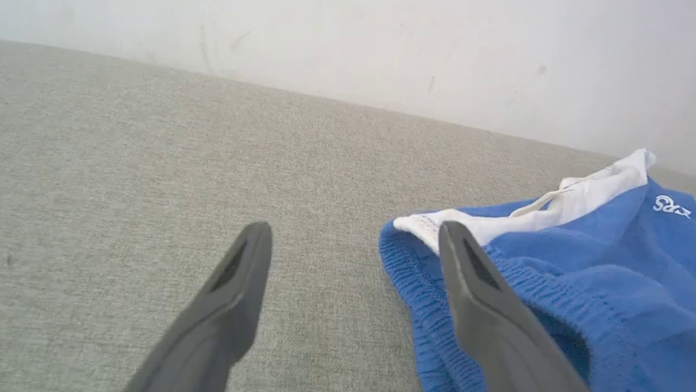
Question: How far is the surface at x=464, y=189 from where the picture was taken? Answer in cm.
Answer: 29.4 cm.

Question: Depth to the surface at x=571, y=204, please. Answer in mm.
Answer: 226 mm.

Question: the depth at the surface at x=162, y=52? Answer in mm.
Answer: 485 mm.

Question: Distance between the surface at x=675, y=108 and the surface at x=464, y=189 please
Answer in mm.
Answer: 433 mm.

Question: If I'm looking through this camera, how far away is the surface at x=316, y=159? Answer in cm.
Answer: 29.1 cm.

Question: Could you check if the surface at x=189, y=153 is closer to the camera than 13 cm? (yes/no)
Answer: No.

